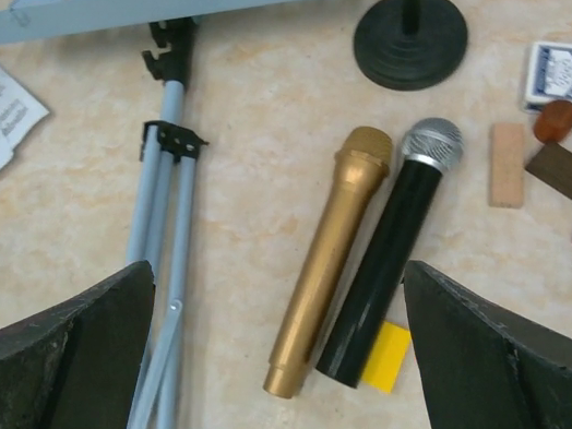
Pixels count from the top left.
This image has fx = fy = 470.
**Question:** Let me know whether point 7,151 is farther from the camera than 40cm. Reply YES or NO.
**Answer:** YES

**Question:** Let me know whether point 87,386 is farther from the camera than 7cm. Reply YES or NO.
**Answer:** YES

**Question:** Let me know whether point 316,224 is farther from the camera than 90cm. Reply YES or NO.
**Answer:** NO

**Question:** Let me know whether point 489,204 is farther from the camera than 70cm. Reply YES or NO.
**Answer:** NO

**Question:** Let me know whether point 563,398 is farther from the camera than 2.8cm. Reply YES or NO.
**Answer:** YES

